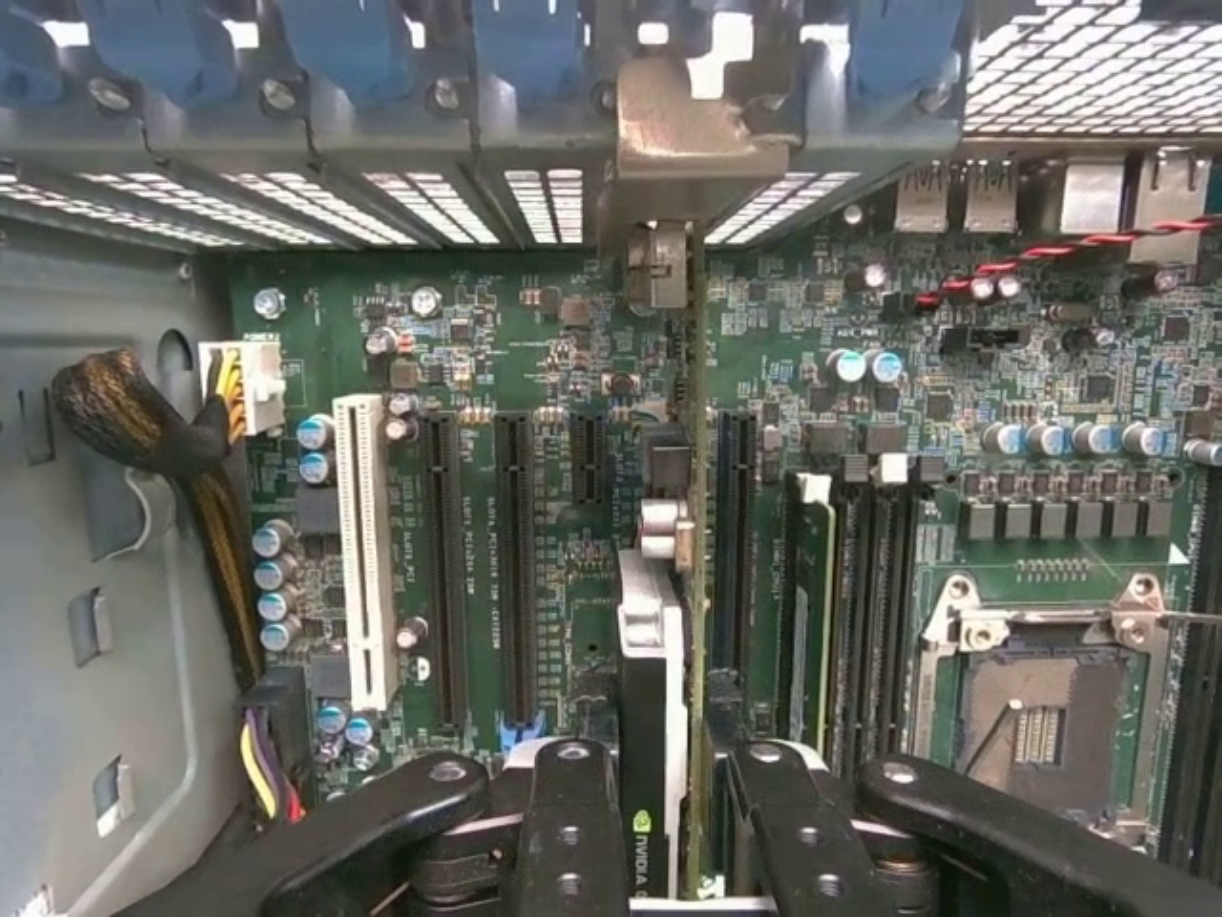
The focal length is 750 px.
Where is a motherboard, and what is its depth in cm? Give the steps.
Pixel: (957, 491)
Edges: (251, 491), (1194, 547)
Size in pixels = sqrt((1194 - 251)^2 + (547 - 491)^2) = 945 px
Actual size: about 27.5 cm
Depth = focal length * actual size / size in pixels = 750 * 27.5 / 945 = 21.8 cm
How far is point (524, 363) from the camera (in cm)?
20.6
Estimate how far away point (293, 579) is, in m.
0.213
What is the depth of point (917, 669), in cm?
22.4
